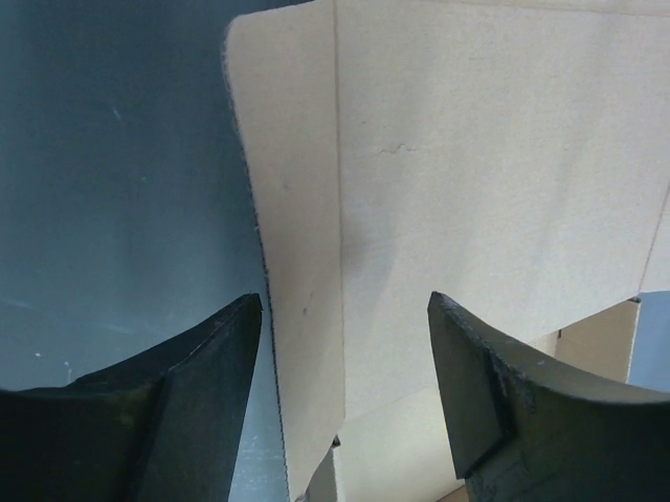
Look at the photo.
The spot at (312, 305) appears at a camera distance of 15.2 cm.
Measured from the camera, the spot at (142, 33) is 16.7 cm away.
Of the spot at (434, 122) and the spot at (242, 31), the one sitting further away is the spot at (434, 122).
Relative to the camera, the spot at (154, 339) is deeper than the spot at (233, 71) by 9.6 cm.
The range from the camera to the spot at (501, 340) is 9.9 cm.
